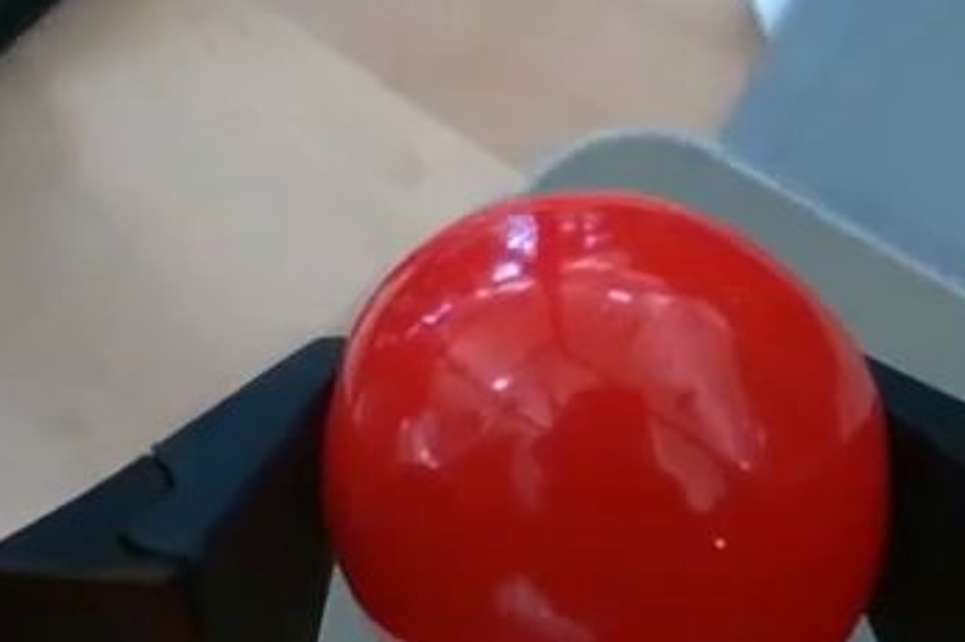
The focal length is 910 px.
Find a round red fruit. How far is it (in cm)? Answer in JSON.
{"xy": [589, 453], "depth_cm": 7.0}
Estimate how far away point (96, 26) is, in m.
0.348
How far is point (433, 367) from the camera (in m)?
0.076
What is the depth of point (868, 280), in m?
0.156
